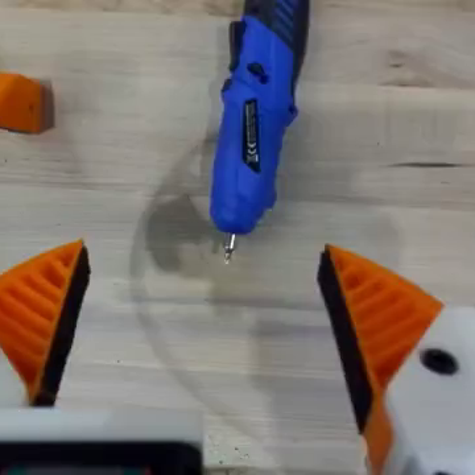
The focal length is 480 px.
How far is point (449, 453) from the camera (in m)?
0.11
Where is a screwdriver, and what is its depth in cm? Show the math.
Position in the image: (268, 34)
Opposite edges: (220, 125), (283, 133)
Span in pixels = sqrt((283 - 220)^2 + (133 - 125)^2) = 64 px
Physical span ≈ 4.5 cm
Depth = focal length * physical span / span in pixels = 480 * 4.5 / 64 = 33.8 cm
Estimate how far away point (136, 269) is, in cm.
39.4
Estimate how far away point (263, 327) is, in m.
0.40
